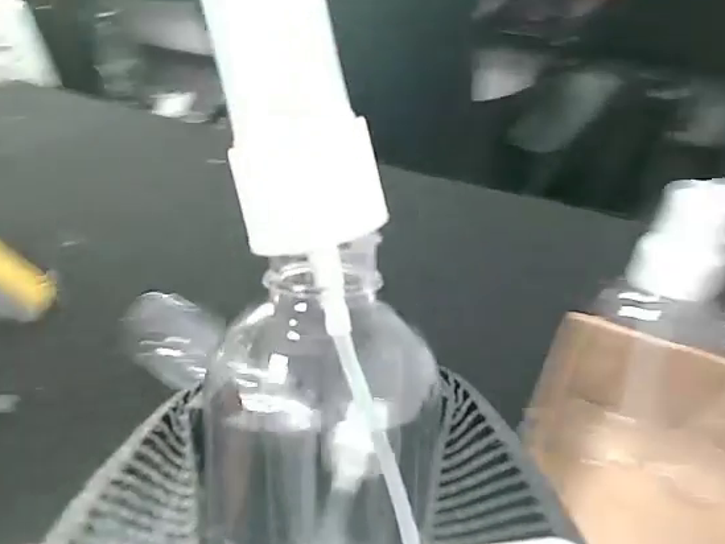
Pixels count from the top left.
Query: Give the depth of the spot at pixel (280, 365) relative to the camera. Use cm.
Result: 9.8 cm, roughly.
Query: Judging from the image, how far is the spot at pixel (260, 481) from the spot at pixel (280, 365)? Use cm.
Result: Best guess: 1.9 cm.
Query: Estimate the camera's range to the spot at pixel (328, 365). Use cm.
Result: It's 9.7 cm away.
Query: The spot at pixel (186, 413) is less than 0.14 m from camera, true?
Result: yes
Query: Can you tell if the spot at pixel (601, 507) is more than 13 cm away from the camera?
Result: yes
